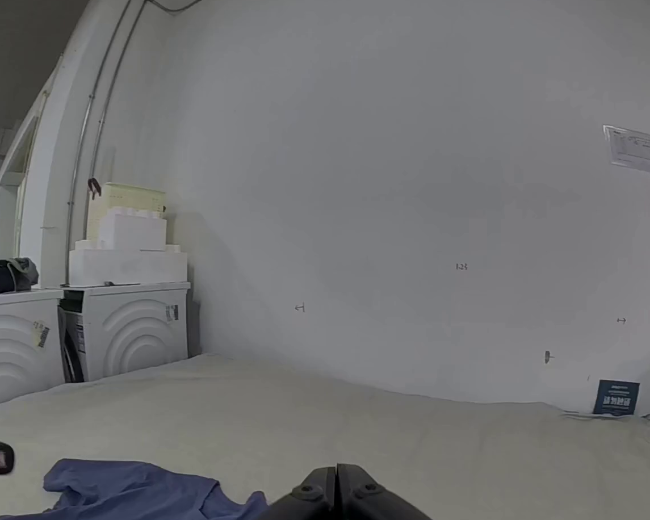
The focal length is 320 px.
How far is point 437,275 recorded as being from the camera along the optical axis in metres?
1.110

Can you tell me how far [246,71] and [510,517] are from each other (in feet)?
6.878

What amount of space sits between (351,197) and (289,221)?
298 millimetres

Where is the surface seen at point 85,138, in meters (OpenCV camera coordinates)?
(-1.566, -0.890, 1.705)

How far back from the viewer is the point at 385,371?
1159 mm

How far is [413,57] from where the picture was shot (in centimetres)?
120.5

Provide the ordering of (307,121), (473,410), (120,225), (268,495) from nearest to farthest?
(268,495), (473,410), (120,225), (307,121)

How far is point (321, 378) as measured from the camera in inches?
46.32

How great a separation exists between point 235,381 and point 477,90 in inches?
56.19

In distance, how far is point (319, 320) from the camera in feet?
4.292

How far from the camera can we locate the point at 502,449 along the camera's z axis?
590mm

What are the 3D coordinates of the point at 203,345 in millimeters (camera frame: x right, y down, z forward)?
(-662, 437, 1622)

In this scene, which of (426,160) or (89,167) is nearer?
(426,160)

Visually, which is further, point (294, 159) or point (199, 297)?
point (199, 297)

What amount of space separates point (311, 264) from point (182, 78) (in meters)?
1.680

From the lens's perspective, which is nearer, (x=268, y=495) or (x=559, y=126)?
(x=268, y=495)

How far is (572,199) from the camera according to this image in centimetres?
90.9

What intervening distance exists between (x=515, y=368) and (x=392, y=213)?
2.370ft

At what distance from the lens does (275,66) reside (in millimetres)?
1530

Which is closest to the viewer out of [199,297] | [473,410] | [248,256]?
[473,410]

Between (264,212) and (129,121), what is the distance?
4.933ft

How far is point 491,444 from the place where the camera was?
0.623 metres

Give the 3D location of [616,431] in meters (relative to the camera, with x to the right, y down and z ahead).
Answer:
(0.871, 0.451, 0.589)
